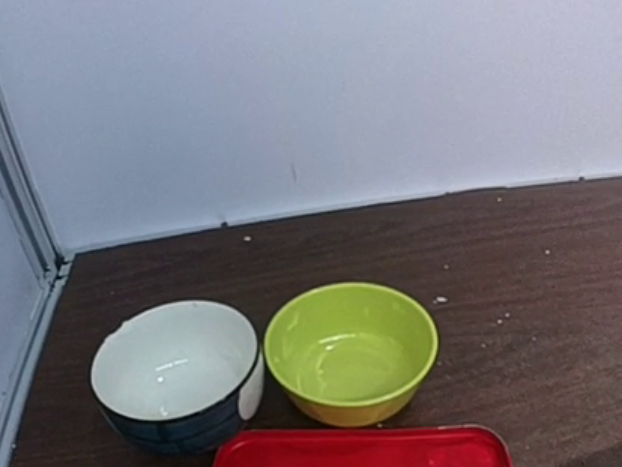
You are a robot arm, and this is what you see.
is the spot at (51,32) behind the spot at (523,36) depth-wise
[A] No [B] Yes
A
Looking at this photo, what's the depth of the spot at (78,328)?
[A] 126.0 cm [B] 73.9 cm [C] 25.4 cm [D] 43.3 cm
D
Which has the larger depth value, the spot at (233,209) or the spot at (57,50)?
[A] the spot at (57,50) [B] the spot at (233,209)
B
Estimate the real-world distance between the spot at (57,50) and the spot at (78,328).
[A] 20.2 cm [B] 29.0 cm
B
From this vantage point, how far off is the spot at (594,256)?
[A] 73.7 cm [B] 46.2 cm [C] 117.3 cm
B
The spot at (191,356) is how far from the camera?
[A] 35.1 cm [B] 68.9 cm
A
